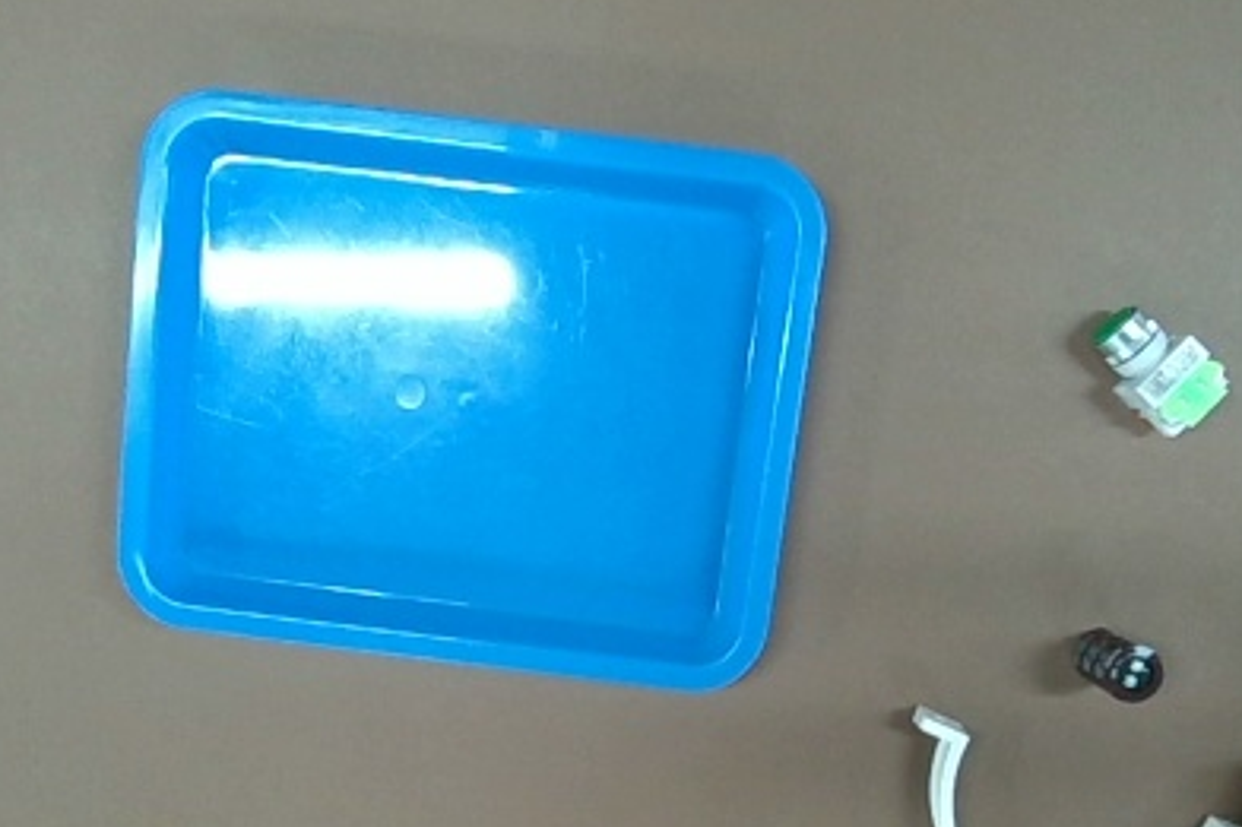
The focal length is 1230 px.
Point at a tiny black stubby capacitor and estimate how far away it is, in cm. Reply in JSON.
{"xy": [1126, 666], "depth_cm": 60.3}
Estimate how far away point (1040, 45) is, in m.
0.59
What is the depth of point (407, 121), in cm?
58.2
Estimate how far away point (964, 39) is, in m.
0.59
